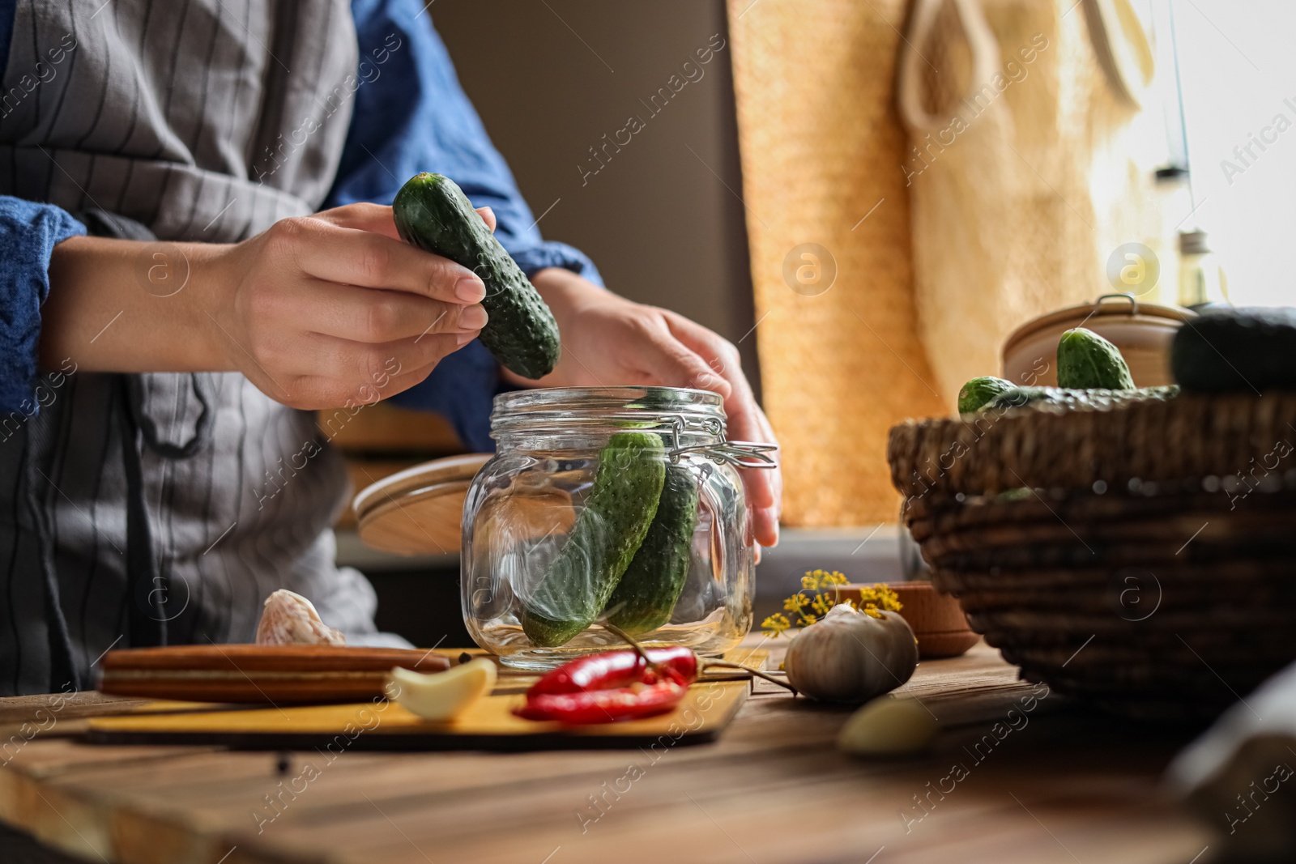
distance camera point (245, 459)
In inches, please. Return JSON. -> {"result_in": 34.5}
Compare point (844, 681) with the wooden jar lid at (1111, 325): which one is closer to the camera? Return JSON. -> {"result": "point (844, 681)"}
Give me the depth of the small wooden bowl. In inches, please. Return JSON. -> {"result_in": 28.3}
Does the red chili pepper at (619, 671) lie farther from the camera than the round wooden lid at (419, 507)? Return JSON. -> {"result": false}
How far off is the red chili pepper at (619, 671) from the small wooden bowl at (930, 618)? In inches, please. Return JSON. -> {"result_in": 8.0}
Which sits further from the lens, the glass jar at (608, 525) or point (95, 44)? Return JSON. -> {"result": "point (95, 44)"}
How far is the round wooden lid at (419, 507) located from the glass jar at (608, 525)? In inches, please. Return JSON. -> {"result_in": 6.6}
